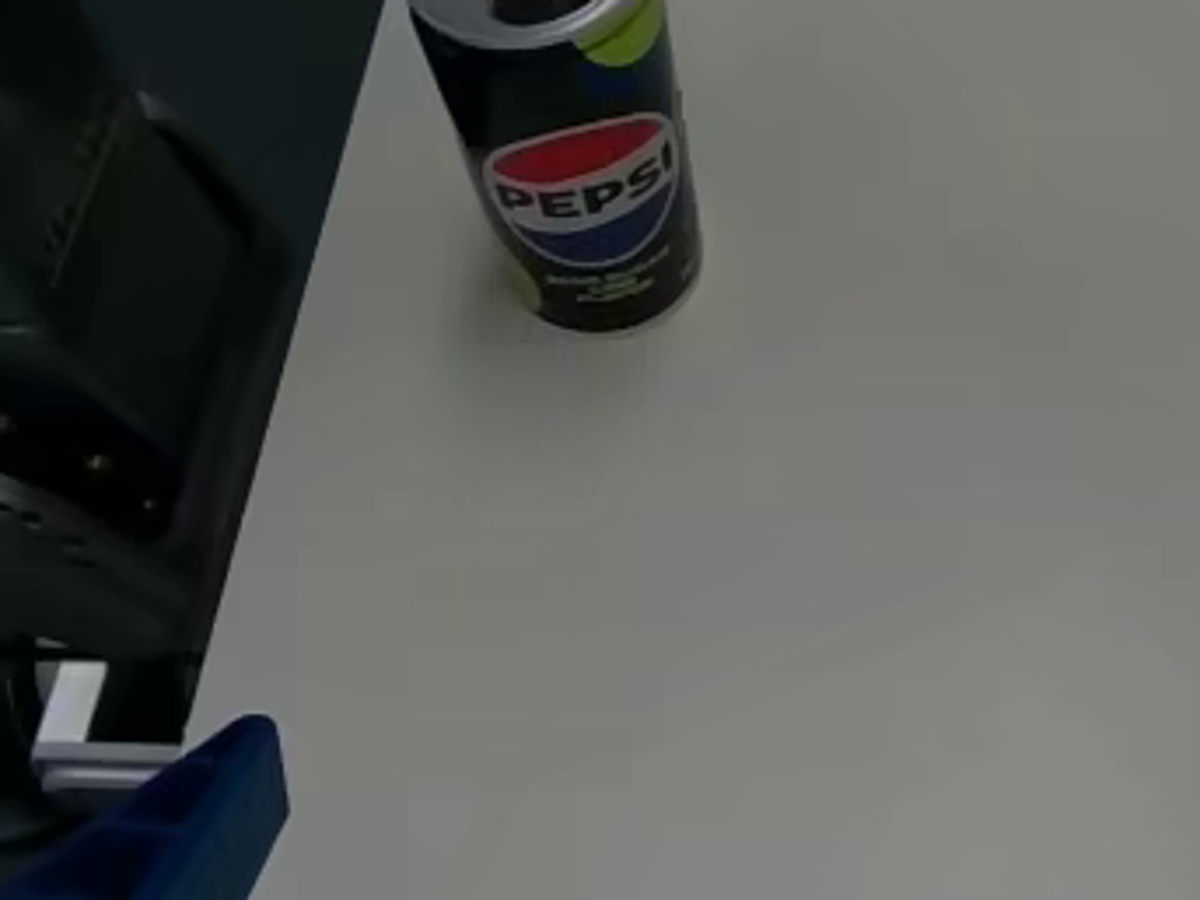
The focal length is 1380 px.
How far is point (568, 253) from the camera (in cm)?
31.5
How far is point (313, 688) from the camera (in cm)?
29.1
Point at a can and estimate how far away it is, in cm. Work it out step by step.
Location: (547, 29)
Endpoints: (460, 137), (672, 66)
Size in the image = sqrt((672 - 460)**2 + (137 - 66)**2) = 224 px
Actual size ~ 4.7 cm
Distance = focal length * actual size / size in the image = 1380 * 4.7 / 224 = 29.0 cm
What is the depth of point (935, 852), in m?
0.278
